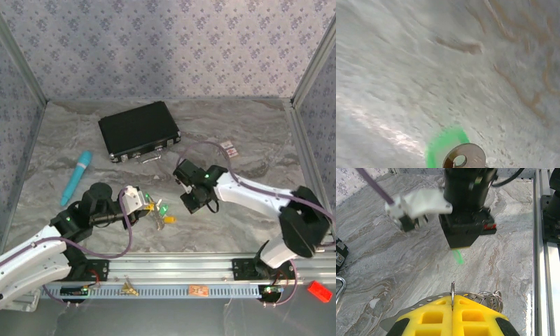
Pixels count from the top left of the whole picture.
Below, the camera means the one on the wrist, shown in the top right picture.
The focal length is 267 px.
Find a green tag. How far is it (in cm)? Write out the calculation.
Position in the image: (442, 147)
Edges: (426, 164), (462, 128)
Size in the image = sqrt((462 - 426)^2 + (164 - 128)^2) = 51 px
Physical size ≈ 3.0 cm
Distance = focal length * physical size / size in the image = 267 * 3.0 / 51 = 15.7 cm
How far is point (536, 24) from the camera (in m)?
0.140
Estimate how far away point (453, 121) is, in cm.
15.1
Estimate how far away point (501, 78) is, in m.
0.146
